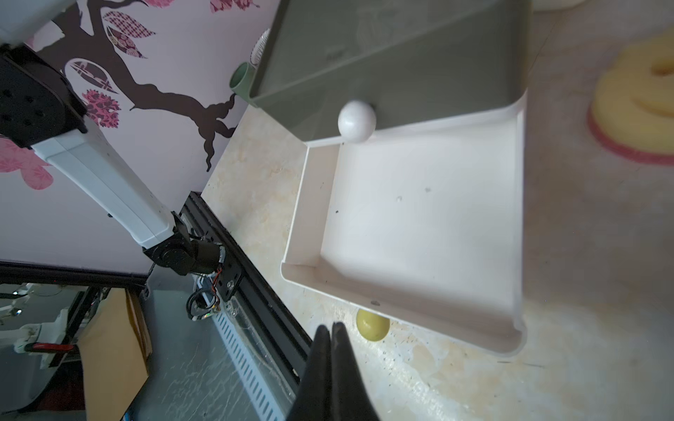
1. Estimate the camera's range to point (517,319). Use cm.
The scene depth at point (517,319) is 12.8 centimetres.
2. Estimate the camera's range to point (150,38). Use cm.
The scene depth at point (150,38) is 57.2 centimetres.
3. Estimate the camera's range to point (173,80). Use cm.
The scene depth at point (173,80) is 63.1 centimetres.
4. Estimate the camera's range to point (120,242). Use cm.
The scene depth at point (120,242) is 66.9 centimetres.
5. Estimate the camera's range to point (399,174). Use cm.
The scene depth at point (399,174) is 24.1 centimetres.
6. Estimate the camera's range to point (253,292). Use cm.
The scene depth at point (253,292) is 44.9 centimetres.
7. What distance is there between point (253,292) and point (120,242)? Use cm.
Taking depth into account, point (253,292) and point (120,242) are 50.2 centimetres apart.
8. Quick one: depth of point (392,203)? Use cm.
Measured from the camera, point (392,203) is 23.8 centimetres away.
